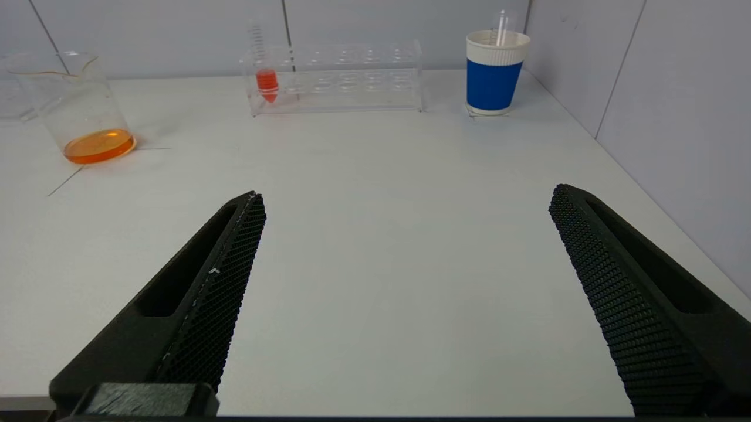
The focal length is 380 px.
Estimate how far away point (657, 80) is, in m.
0.341
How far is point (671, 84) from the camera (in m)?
0.326
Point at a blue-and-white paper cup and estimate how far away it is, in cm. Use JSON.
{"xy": [494, 60], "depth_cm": 45.3}
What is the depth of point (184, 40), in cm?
64.2
